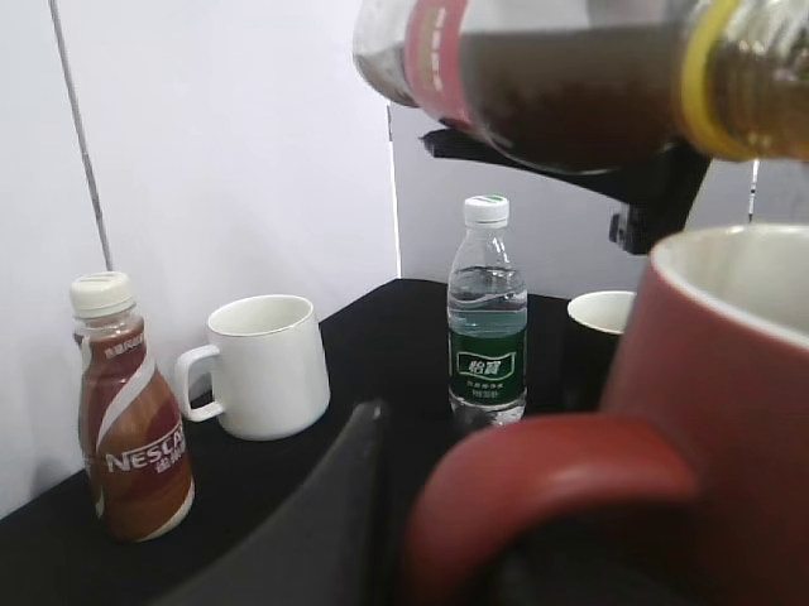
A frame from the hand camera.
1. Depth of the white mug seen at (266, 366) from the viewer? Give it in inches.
Roughly 18.3in.
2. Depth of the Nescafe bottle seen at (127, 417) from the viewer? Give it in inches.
Roughly 14.2in.
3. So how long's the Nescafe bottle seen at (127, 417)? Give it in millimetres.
That's around 163mm.
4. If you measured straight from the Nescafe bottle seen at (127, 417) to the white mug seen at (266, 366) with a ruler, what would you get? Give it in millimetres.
Around 119mm.
